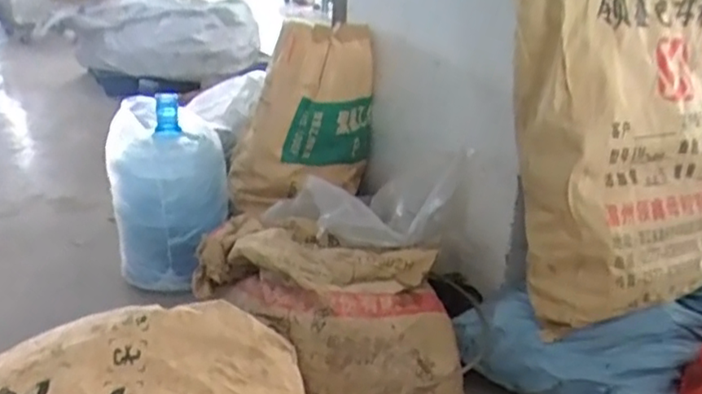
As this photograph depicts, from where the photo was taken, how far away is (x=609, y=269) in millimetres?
1077

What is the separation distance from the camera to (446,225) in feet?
4.293

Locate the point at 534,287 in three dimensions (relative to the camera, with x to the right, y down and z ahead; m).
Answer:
(0.336, 0.166, 1.174)

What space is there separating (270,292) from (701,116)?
805 millimetres

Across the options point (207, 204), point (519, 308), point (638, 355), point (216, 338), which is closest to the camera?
point (216, 338)

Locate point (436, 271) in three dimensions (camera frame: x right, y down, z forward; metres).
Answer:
(0.181, 0.157, 1.349)

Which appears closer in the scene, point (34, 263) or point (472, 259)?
point (472, 259)

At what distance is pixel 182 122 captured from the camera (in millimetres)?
1545

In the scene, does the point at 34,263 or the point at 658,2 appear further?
the point at 34,263

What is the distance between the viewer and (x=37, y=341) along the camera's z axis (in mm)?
996

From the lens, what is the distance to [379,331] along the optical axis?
1.035m

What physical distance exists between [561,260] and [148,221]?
0.906 meters

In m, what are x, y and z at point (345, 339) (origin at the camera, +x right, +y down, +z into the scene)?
(-0.008, 0.227, 1.019)

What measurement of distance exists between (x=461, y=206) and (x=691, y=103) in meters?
0.449

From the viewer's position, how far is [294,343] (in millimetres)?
1027

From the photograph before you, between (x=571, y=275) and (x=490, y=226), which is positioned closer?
(x=571, y=275)

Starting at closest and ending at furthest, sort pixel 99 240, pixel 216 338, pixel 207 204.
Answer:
pixel 216 338
pixel 207 204
pixel 99 240

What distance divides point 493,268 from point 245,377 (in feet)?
2.045

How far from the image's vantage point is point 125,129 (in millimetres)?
1478

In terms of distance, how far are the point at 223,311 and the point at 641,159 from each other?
736mm

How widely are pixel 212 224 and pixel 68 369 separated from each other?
0.622 m

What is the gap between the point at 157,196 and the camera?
4.626 feet

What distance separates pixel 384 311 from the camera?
105.4 centimetres
